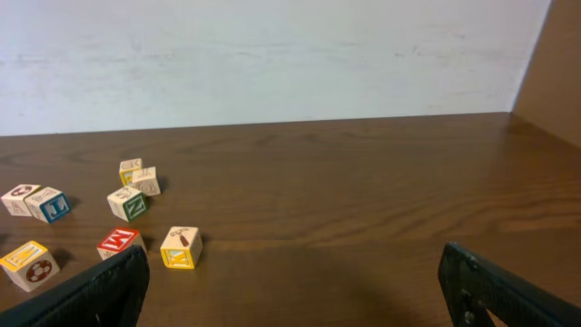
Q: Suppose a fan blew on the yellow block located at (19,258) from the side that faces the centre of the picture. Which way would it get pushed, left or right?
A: left
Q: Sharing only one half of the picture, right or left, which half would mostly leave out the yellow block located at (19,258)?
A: right
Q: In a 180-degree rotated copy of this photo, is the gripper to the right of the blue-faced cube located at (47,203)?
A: no
